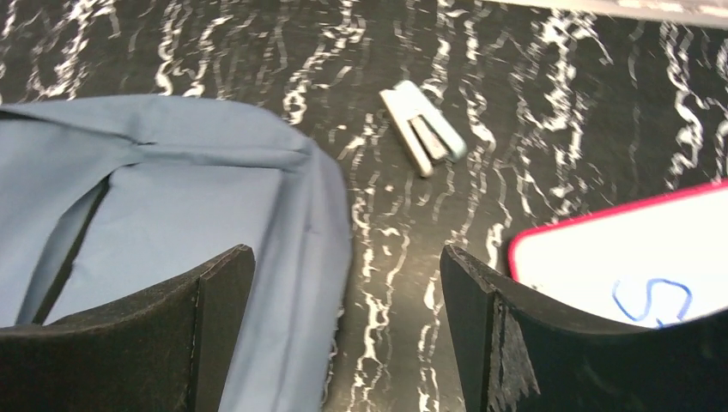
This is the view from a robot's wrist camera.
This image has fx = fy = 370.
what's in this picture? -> A gripper's two dark fingers over a black marble-patterned surface with a folded grey-blue cloth, a small pale stapler-like object and a white board with a red edge.
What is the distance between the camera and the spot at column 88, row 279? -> approx. 0.301 metres
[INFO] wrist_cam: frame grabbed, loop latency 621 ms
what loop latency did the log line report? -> It reported a loop latency of 621 ms.
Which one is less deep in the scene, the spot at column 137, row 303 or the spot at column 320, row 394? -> the spot at column 137, row 303
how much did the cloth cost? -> Can't tell from a photo.
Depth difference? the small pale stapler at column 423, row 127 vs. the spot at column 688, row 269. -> approx. 0.138 metres
